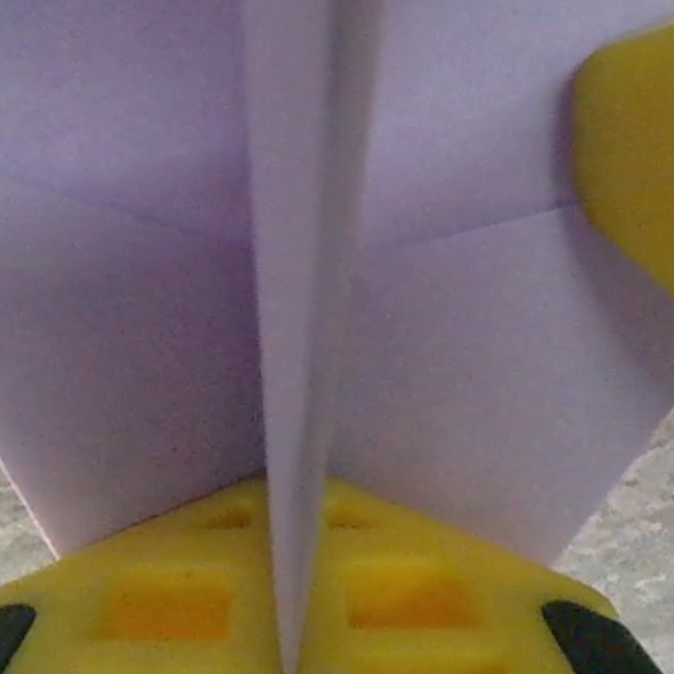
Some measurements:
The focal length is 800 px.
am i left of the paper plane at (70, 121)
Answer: no
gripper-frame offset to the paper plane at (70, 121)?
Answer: 0.8 inches to the left, 1.9 inches up, 0.2 inches forward
